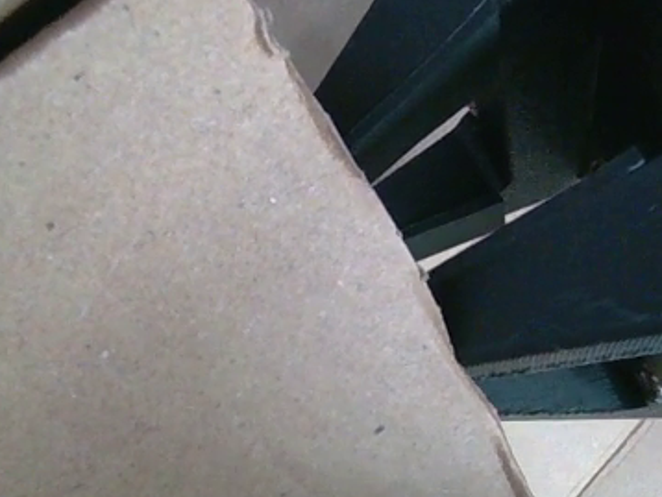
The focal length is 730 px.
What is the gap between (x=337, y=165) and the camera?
7.0 centimetres

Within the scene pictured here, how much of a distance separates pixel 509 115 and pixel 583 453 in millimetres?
116

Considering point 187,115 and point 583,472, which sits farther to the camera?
point 583,472

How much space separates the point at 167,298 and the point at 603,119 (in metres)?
0.084

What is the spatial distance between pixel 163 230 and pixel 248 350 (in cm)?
1.3

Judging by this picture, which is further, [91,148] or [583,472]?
[583,472]

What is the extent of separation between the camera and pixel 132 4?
0.061 m

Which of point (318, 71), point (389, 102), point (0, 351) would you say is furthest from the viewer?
point (318, 71)

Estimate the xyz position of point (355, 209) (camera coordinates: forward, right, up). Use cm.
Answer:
(7.1, 0.2, 0.4)

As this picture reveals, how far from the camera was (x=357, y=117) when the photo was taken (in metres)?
0.095

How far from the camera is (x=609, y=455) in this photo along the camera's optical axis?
19.1 cm

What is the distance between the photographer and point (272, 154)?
67 mm

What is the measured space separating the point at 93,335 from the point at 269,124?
24 mm

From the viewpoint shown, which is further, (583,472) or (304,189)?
(583,472)

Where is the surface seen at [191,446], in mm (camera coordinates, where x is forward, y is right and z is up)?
(65, -13, -18)

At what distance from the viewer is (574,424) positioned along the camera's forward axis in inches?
7.32

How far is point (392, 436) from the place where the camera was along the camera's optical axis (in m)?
0.074

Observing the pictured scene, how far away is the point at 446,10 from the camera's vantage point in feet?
0.297

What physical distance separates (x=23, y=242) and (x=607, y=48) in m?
0.081

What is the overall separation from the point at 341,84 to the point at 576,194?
35mm

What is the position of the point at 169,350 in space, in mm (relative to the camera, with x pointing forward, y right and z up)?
(64, -14, -9)

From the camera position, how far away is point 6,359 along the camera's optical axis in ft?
0.192

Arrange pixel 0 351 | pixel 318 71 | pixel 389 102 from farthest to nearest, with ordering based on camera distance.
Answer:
pixel 318 71
pixel 389 102
pixel 0 351
